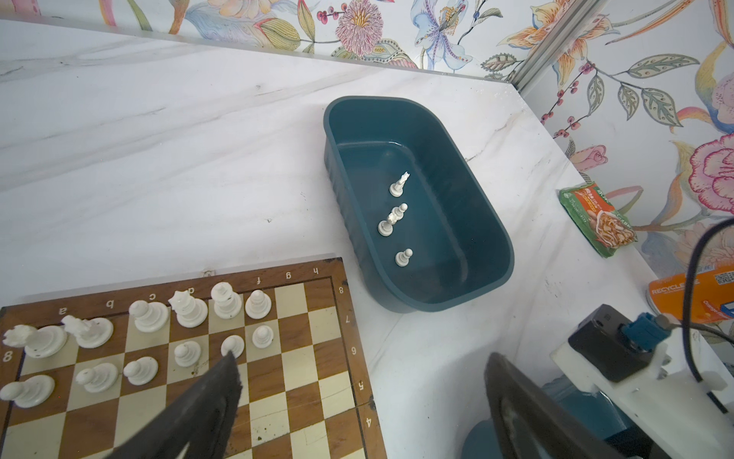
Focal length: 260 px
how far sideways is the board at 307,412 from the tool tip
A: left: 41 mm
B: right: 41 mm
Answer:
A: left: 41 mm
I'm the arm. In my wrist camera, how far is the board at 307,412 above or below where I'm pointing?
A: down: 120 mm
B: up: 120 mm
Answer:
A: down: 120 mm
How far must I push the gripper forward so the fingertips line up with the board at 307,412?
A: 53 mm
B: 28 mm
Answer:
A: 53 mm
